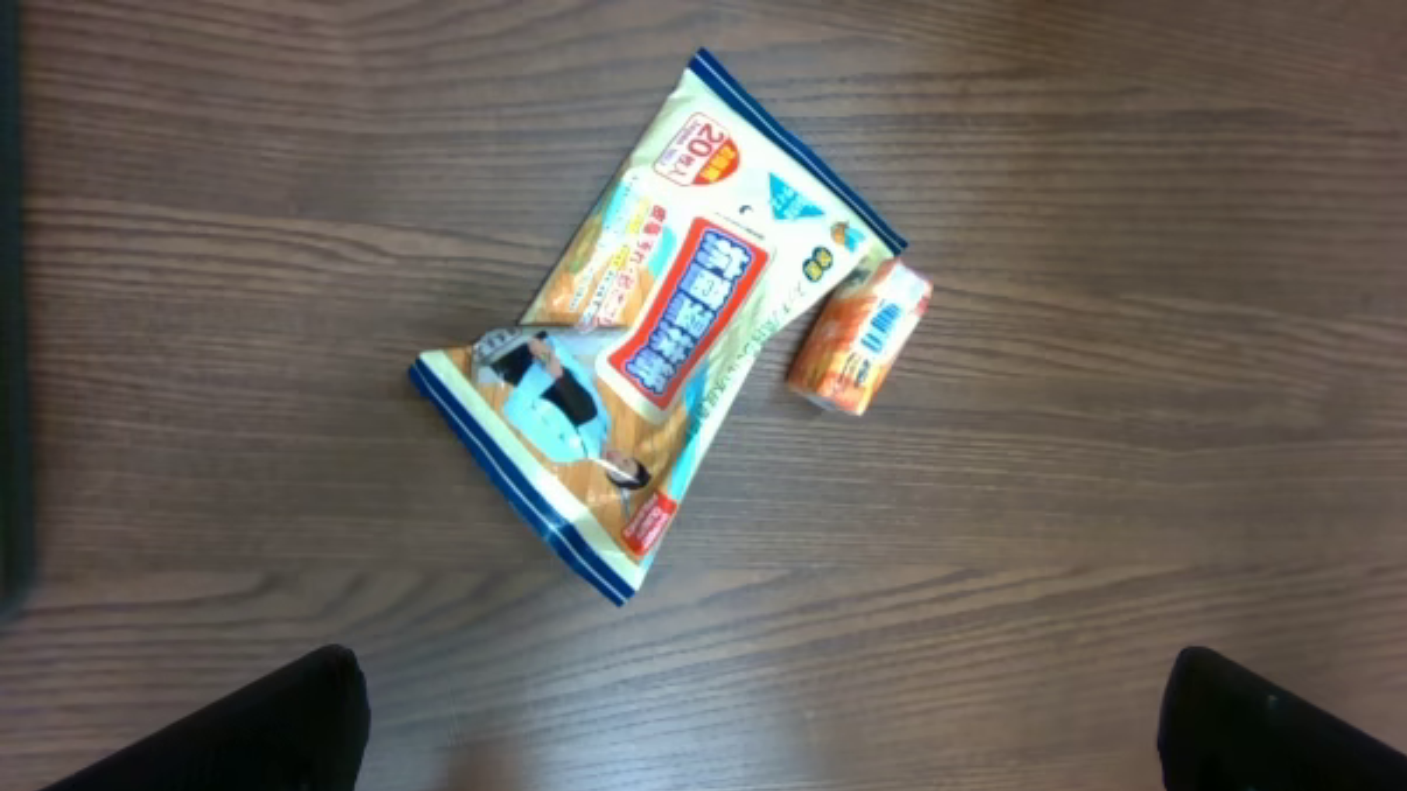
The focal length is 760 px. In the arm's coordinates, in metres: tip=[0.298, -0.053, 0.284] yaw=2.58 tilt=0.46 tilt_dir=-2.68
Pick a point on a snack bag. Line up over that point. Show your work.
Snack bag: at (878, 304)
Going straight down, the gripper lands at: (606, 464)
Offset right in the image ≈ 0.125 m
Offset up in the image ≈ 0.073 m
Image right, in the arm's axes = (cos(yaw), sin(yaw)) = (cos(2.58), sin(2.58)) = (-0.846, 0.533)
Image up, in the arm's axes = (-sin(yaw), cos(yaw)) = (-0.533, -0.846)
Move = offset right × image right + offset up × image up = 0.125 × (-0.846, 0.533) + 0.073 × (-0.533, -0.846) = (-0.145, 0.005) m
Target = tip + move = (0.298, -0.053) + (-0.145, 0.005) = (0.153, -0.048) m
Distance to move = √((-0.145)² + 0.005²) = 0.145 m
Lined up to begin with (within 0.02 m)? 0.145 ≥ 0.02, so no
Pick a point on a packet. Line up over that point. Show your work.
Packet: at (584, 397)
Going straight down, the gripper lands at: (606, 464)
Offset right in the image ≈ -0.010 m
Offset up in the image ≈ 0.028 m
Image right, in the arm's axes = (cos(yaw), sin(yaw)) = (cos(2.58), sin(2.58)) = (-0.846, 0.533)
Image up, in the arm's axes = (-sin(yaw), cos(yaw)) = (-0.533, -0.846)
Move = offset right × image right + offset up × image up = -0.010 × (-0.846, 0.533) + 0.028 × (-0.533, -0.846) = (-0.006, -0.029) m
Target = tip + move = (0.298, -0.053) + (-0.006, -0.029) = (0.292, -0.082) m
Distance to move = √((-0.006)² + (-0.029)²) = 0.030 m
Lined up to begin with (within 0.02 m)? 0.030 ≥ 0.02, so no
